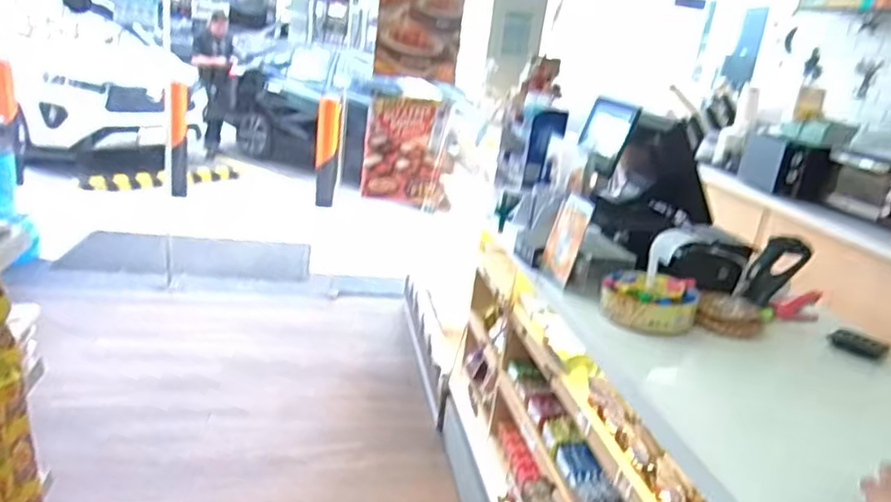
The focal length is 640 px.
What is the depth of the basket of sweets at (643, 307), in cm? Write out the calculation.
Endpoints: (599, 295), (697, 308)
True size ~ 20.3 cm
Apparent size = sqrt((697 - 599)**2 + (308 - 295)**2) = 99 px
Distance = focal length * true size / apparent size = 640 * 20.3 / 99 = 131.2 cm
